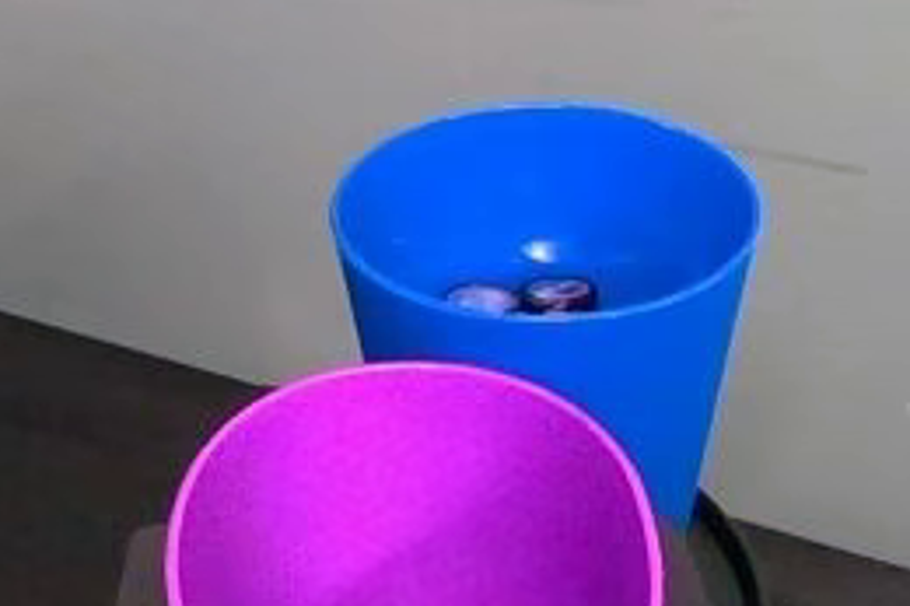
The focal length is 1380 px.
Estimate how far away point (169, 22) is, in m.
0.774
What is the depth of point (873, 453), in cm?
68.3
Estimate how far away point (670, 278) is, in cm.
23.1
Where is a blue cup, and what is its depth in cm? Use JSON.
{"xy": [505, 194], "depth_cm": 24.1}
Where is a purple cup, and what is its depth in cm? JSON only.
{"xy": [414, 544], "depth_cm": 16.5}
